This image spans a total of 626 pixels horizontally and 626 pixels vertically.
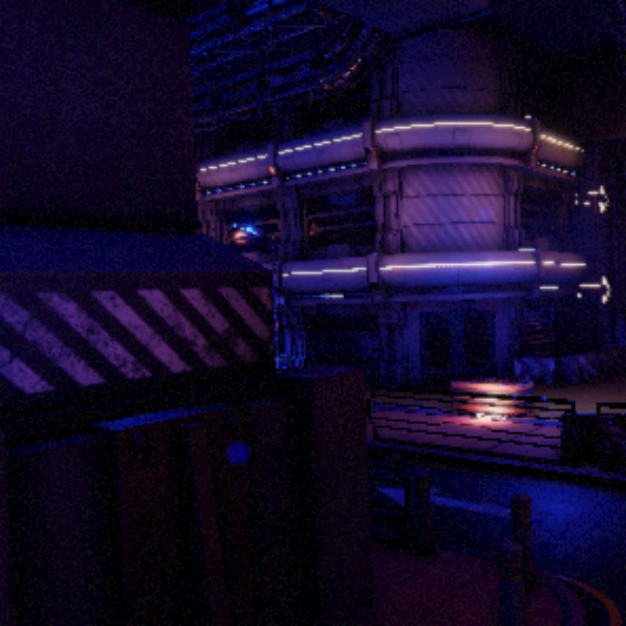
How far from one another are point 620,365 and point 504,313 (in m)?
5.32

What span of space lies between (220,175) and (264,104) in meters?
5.61

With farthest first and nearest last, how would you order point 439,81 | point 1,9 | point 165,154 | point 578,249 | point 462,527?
point 578,249, point 439,81, point 462,527, point 165,154, point 1,9

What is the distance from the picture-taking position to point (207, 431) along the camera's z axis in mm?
5152

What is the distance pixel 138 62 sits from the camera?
18.9 feet

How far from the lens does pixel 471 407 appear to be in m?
18.1

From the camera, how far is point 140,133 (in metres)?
5.78

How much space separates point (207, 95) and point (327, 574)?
2273 centimetres

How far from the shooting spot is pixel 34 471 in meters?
4.32

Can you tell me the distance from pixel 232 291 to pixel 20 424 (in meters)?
2.05

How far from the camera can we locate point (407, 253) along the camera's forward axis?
22991 mm

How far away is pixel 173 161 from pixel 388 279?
17616 mm

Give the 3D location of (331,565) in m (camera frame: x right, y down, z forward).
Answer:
(0.20, 2.27, 6.04)

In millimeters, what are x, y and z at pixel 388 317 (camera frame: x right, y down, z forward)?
(2832, 157, 24149)

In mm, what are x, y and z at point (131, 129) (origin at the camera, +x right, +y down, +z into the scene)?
(-1454, -1503, 5722)

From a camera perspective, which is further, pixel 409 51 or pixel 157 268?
pixel 409 51

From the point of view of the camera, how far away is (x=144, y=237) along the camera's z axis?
18.6 ft

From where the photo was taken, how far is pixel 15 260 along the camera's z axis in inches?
185

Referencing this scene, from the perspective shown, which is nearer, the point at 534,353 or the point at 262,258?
the point at 534,353

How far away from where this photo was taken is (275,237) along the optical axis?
26.6 metres

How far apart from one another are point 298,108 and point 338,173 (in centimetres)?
412

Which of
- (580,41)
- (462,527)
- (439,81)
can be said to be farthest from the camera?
(580,41)

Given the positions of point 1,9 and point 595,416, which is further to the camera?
point 595,416
